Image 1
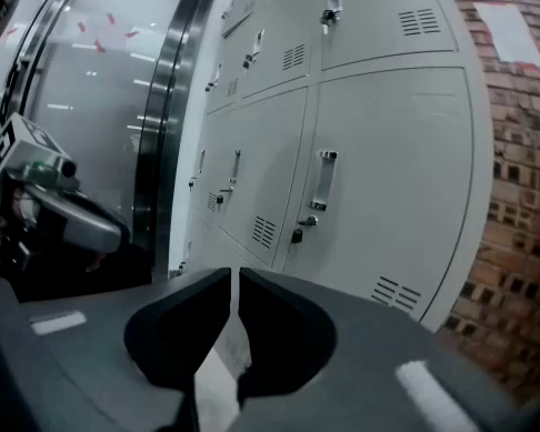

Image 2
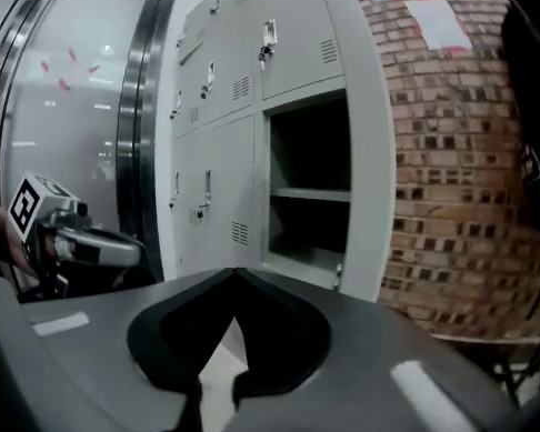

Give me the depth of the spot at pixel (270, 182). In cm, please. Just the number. 45.1
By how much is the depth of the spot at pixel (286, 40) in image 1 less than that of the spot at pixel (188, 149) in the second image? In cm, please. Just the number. 32.1
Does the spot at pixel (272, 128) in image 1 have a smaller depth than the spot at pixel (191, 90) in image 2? yes
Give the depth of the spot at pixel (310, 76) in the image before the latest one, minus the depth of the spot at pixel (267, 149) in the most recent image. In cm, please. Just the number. -11.9
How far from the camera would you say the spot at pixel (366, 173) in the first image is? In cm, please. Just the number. 24.6
